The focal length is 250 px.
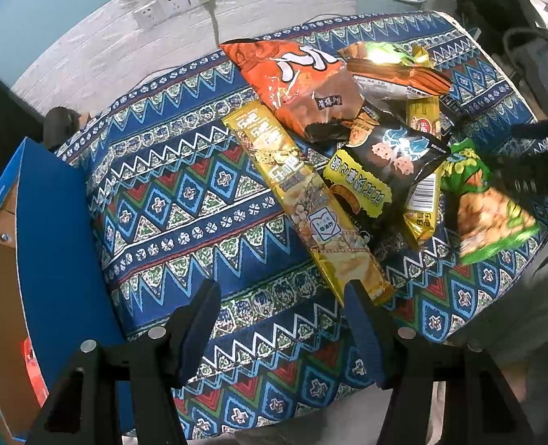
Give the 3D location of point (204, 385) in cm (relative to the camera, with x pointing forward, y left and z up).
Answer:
(17.2, 5.9, -13.7)

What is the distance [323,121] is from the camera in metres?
0.185

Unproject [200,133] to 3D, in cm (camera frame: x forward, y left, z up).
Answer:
(24.8, 7.9, 9.5)

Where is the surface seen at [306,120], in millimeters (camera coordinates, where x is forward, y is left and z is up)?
(186, -25, 81)

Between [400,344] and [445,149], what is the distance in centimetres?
14.6

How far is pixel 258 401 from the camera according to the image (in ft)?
0.540

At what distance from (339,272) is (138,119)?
0.903 feet

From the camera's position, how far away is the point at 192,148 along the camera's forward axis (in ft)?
0.803

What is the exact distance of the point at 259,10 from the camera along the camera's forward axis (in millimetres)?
616

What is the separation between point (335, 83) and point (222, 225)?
6.34 inches

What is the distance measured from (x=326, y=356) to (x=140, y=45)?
3.009ft

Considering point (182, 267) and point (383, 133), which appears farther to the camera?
point (182, 267)

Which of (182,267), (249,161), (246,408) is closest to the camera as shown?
(246,408)

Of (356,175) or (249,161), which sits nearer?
(356,175)

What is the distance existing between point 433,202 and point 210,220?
19.0cm

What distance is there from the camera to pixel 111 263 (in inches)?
8.59

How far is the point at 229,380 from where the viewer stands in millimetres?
175

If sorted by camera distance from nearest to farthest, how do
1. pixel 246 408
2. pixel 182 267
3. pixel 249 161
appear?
pixel 246 408 → pixel 182 267 → pixel 249 161

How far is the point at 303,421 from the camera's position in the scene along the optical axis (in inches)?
6.52

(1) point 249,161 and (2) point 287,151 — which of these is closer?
(2) point 287,151

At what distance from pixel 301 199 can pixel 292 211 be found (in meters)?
0.012

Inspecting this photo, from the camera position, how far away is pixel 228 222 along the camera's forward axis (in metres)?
0.223

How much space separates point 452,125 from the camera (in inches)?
8.03
